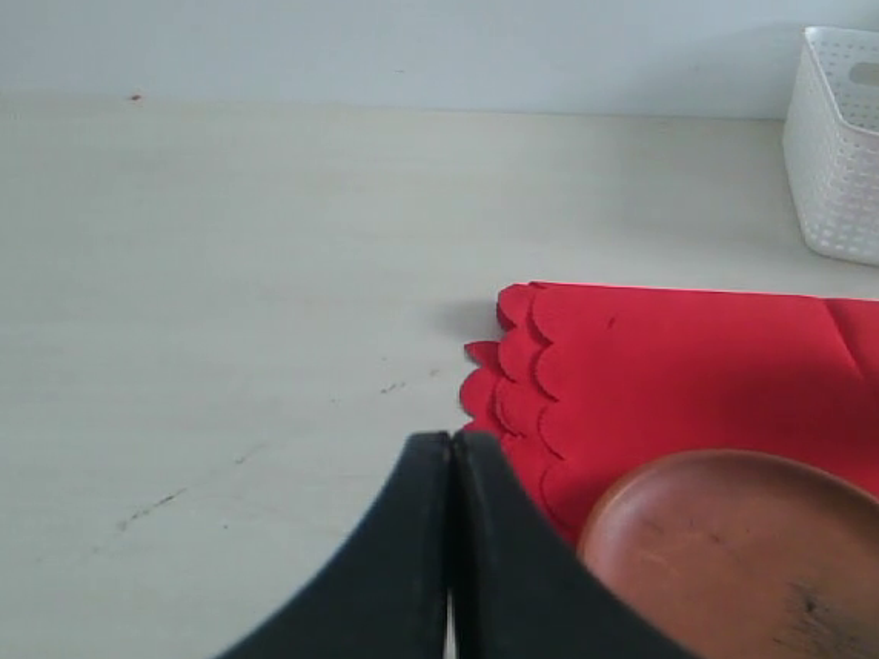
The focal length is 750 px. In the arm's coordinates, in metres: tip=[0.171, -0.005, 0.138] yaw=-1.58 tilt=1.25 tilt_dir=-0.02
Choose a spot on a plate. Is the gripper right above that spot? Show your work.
Plate: at (759, 567)
Spot straight below the gripper: below the picture
Gap right in the picture ≈ 0.121 m
Gap up in the picture ≈ 0.084 m
Picture right, in the arm's axes = (cos(yaw), sin(yaw)) = (cos(-1.58), sin(-1.58)) = (-0.009, -1.000)
Picture up, in the arm's axes = (-sin(yaw), cos(yaw)) = (1.000, -0.009)
Move = gap right * picture right + gap up * picture up = 0.121 * (-0.009, -1.000) + 0.084 * (1.000, -0.009) = (0.083, -0.122) m
New position = tip + move = (0.171, -0.005) + (0.083, -0.122) = (0.254, -0.127) m
Distance to move = sqrt(0.083^2 + (-0.122)^2) = 0.148 m
Lined up (within 0.02 m)? 0.148 >= 0.02, so no
